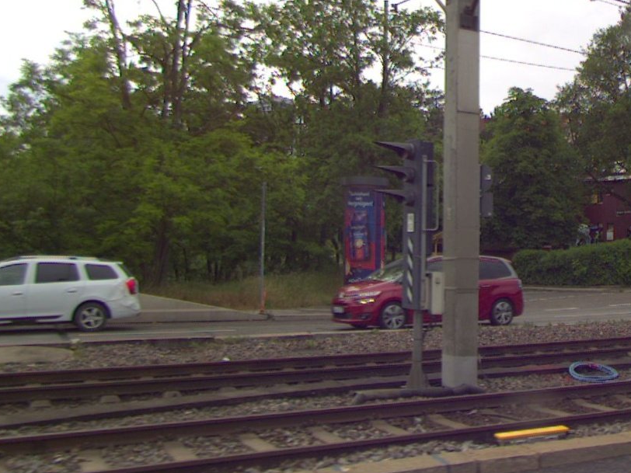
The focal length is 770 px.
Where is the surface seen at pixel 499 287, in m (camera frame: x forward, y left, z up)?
(17.18, -4.21, -1.13)

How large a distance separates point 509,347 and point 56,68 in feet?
58.0

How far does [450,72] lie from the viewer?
9501 mm

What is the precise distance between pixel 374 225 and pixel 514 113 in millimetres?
22280

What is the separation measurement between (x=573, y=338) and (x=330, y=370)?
5.72m

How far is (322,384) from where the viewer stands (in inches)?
369

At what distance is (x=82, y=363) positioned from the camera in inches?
466

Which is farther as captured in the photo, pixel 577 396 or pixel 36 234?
pixel 36 234

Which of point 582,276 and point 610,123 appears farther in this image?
point 610,123

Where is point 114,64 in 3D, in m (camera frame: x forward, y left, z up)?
(23.37, 5.51, 4.69)

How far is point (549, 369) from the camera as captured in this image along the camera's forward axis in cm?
1036

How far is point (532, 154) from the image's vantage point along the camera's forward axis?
46.2 metres

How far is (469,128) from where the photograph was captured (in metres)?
9.53

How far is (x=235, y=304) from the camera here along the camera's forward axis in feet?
76.1

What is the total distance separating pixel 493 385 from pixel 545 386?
102 cm

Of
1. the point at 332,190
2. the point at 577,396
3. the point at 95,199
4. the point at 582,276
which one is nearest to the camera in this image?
the point at 577,396

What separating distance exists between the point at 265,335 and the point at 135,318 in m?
4.62

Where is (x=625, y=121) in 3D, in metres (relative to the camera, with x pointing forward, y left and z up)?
(44.67, -19.05, 6.90)

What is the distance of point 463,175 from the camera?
9.48m

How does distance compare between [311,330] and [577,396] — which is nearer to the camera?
[577,396]

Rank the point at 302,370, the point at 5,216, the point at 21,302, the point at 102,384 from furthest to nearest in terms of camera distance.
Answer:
the point at 5,216
the point at 21,302
the point at 302,370
the point at 102,384

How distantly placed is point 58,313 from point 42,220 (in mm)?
5876

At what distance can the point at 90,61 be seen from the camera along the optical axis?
23.1 meters
